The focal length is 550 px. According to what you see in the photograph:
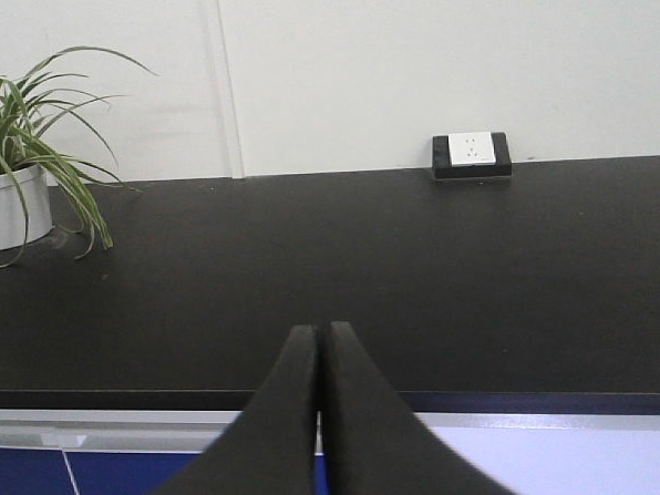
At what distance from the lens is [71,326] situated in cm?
67.6

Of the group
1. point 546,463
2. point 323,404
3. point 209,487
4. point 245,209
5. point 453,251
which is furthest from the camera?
point 245,209

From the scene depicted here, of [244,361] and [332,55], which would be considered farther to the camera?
[332,55]

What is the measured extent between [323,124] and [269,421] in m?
1.12

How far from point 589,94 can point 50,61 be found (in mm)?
1056

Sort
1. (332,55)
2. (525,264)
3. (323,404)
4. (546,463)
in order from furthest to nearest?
(332,55) > (525,264) > (546,463) > (323,404)

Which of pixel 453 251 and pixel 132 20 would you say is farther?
pixel 132 20

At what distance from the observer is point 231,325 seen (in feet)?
2.13

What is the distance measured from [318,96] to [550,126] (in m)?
0.48

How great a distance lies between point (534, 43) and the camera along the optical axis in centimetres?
105.8

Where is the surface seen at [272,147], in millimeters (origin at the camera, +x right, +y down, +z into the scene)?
(-126, -221, 1196)

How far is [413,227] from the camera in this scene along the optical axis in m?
0.88

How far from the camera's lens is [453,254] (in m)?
0.78

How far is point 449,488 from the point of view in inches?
2.49

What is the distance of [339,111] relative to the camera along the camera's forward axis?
3.771 ft

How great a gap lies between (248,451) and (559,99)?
3.856 feet

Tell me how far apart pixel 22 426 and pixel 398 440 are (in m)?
0.68

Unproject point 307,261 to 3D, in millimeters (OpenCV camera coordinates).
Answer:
(-33, 21, 787)

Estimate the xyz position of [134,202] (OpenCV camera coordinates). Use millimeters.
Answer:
(-399, -93, 1107)

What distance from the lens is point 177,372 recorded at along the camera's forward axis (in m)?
0.57

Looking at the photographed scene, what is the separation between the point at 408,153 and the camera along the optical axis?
117.6cm

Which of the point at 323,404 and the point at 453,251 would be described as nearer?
the point at 323,404

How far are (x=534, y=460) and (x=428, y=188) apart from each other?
59.4cm
